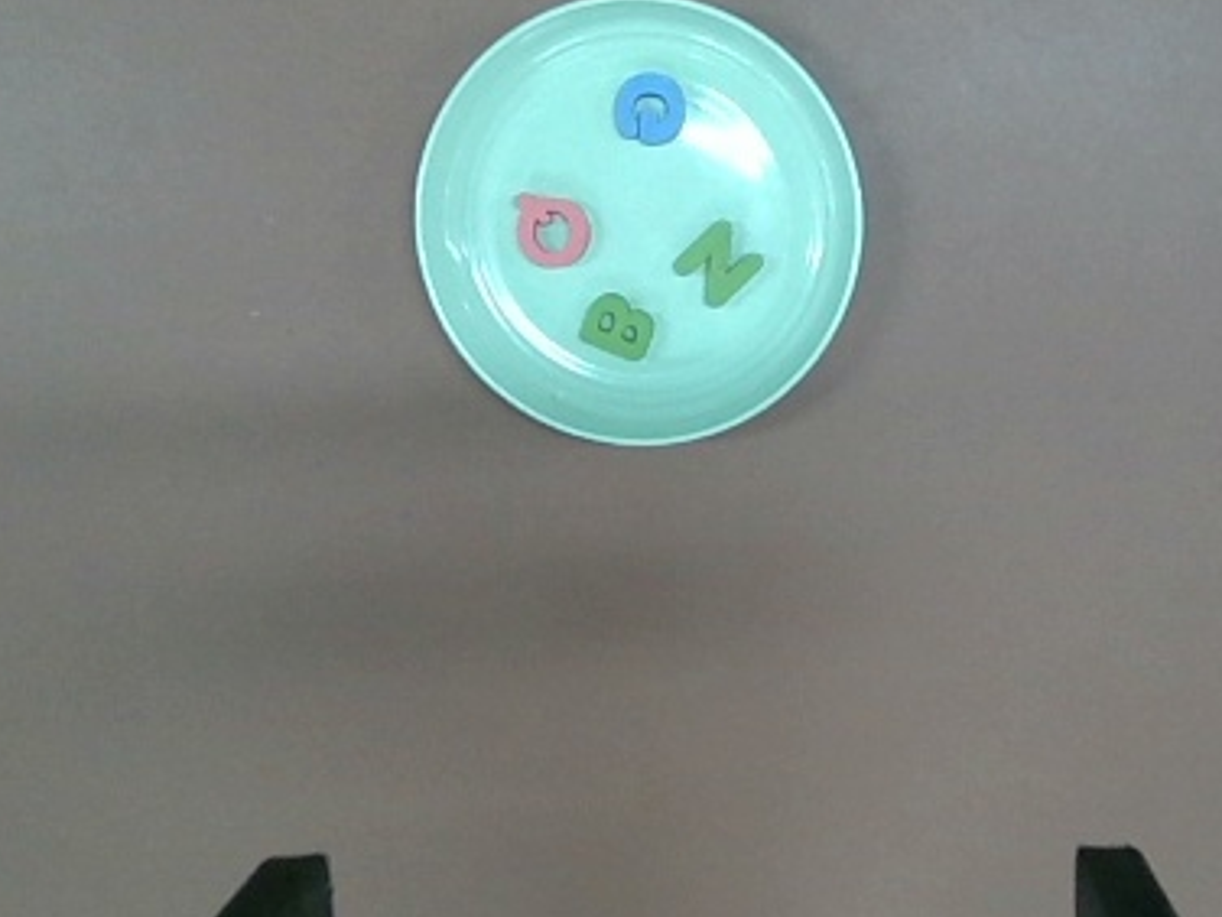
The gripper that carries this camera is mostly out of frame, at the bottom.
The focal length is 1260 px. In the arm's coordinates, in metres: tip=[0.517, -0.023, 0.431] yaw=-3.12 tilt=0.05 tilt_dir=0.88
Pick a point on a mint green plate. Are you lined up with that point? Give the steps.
Mint green plate: at (638, 180)
Spot straight below the gripper: (786, 398)
Gap right in the image ≈ -0.066 m
Gap up in the image ≈ 0.101 m
Image right, in the arm's axes = (cos(yaw), sin(yaw)) = (cos(-3.12), sin(-3.12)) = (-1.000, -0.022)
Image up, in the arm's axes = (-sin(yaw), cos(yaw)) = (0.022, -1.000)
Move = gap right × image right + gap up × image up = -0.066 × (-1.000, -0.022) + 0.101 × (0.022, -1.000) = (0.068, -0.100) m
New position = tip + move = (0.517, -0.023) + (0.068, -0.100) = (0.585, -0.123) m
Distance to move = √(0.068² + (-0.100)²) = 0.121 m
Lined up (within 0.02 m)? 0.121 ≥ 0.02, so no
